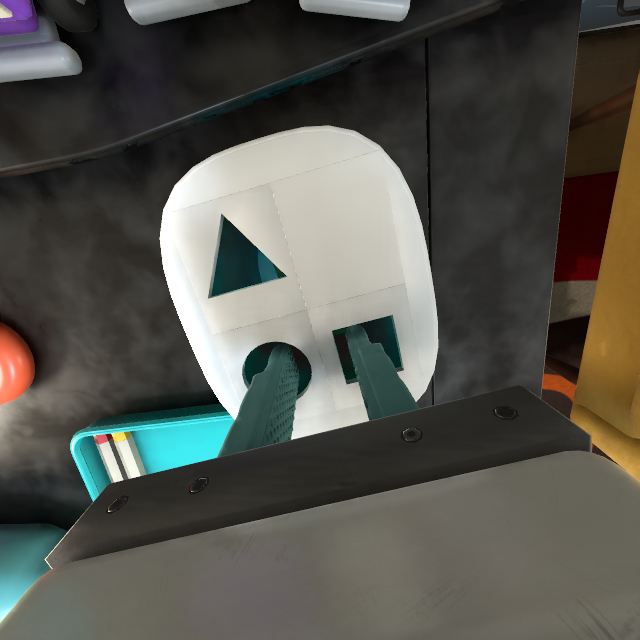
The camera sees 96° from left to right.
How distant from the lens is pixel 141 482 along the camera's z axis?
7.4 centimetres

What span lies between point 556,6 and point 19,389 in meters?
0.547

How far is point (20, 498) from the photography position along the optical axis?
33.1 cm

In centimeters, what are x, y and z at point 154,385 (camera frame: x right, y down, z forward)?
(-16.8, 6.7, 29.2)

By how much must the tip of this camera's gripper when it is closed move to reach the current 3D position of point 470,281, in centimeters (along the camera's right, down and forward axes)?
(13.8, -5.6, 8.1)

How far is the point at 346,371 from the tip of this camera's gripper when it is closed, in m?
0.051

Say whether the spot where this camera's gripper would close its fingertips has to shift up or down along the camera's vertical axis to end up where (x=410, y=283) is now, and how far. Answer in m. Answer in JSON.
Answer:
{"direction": "up", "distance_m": 0.040}

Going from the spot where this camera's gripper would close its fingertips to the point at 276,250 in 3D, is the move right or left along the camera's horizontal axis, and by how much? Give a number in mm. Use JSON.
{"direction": "left", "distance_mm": 23}

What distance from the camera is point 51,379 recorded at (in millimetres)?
289

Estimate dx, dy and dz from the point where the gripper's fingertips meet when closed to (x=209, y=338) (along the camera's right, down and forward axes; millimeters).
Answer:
(-63, -10, -23)

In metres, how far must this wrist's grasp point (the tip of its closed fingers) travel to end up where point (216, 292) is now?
0.078

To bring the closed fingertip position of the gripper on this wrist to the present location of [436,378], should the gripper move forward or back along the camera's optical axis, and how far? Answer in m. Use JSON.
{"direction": "forward", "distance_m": 0.109}

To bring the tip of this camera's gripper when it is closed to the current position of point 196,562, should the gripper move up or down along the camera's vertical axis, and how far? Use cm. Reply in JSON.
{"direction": "down", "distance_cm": 2.0}

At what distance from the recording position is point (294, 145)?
13.5 centimetres

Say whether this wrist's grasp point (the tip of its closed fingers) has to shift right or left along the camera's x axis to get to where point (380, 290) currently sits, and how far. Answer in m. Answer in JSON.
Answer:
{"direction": "right", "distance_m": 0.032}

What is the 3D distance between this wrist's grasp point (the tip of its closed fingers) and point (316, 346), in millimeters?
22

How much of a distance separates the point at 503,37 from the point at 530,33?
0.065 ft

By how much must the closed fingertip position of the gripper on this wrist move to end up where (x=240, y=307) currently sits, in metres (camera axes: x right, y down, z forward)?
(-0.044, -0.027, -0.028)

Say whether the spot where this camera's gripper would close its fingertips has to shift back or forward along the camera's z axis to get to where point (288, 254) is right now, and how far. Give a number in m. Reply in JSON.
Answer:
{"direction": "back", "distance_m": 0.035}

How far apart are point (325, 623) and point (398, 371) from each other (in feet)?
0.461
